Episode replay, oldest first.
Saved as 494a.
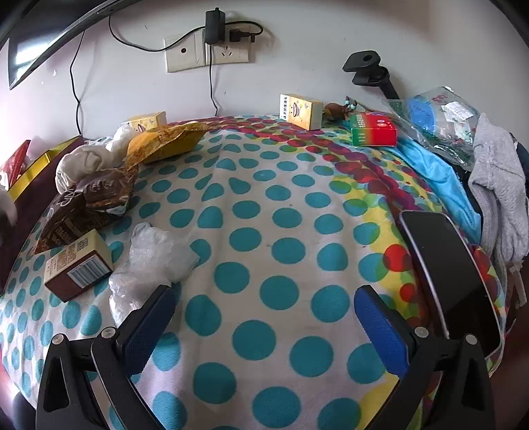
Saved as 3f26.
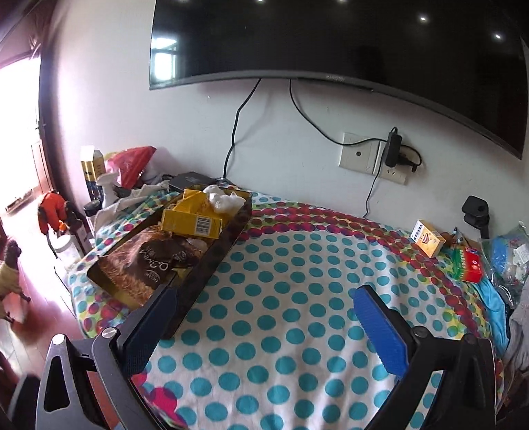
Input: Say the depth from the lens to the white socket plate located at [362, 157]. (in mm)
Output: Around 436mm.
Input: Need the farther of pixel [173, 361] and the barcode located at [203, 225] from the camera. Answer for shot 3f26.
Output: The barcode located at [203, 225].
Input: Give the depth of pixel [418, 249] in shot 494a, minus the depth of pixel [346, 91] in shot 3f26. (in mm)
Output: -258mm.
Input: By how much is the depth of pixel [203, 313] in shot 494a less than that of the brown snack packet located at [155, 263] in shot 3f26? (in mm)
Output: 125mm.
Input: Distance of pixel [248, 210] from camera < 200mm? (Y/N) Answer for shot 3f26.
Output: N.
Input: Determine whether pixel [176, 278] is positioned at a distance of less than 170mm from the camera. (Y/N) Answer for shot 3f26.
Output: N.
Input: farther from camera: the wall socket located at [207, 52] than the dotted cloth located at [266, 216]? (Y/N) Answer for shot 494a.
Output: Y.
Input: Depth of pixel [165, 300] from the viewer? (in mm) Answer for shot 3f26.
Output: Around 92mm.
